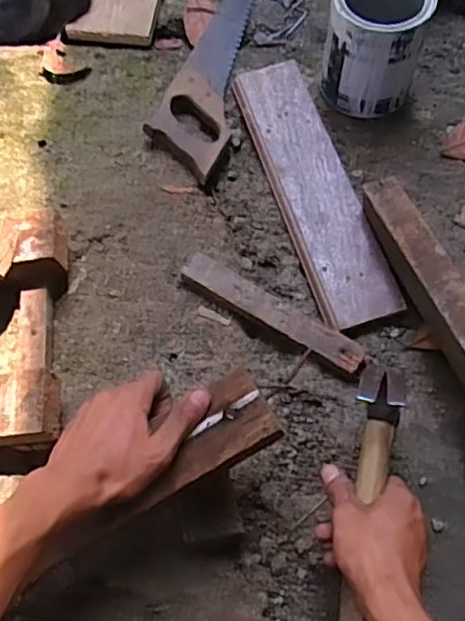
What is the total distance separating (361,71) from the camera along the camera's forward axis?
681 mm

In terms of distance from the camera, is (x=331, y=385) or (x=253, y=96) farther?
(x=253, y=96)

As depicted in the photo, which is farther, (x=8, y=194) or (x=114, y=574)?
(x=8, y=194)

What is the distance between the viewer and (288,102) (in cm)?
73.8

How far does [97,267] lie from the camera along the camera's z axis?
2.221 ft

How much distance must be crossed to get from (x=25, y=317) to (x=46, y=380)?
103mm

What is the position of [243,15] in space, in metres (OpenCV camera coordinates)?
(0.015, -0.392, 0.817)

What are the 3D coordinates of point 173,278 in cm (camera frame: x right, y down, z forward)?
(-6.5, -3.5, 67.0)

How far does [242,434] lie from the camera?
47.4cm

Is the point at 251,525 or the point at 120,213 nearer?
the point at 251,525

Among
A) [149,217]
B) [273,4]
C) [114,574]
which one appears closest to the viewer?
[114,574]

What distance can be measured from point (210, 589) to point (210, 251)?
1.128 ft

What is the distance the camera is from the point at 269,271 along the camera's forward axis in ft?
2.25

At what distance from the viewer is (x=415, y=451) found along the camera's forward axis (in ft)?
1.94

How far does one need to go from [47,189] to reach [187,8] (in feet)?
1.06

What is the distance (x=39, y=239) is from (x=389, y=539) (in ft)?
1.41

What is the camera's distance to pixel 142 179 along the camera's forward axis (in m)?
0.72

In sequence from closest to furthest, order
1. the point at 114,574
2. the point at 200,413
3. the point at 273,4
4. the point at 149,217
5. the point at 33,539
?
the point at 33,539
the point at 200,413
the point at 114,574
the point at 149,217
the point at 273,4

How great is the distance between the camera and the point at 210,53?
0.78 meters

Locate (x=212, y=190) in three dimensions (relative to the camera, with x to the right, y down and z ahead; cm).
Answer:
(-2.4, -14.2, 72.5)

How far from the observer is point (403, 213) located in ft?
2.04

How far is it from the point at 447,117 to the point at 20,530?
653 mm

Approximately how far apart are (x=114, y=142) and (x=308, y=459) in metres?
0.43
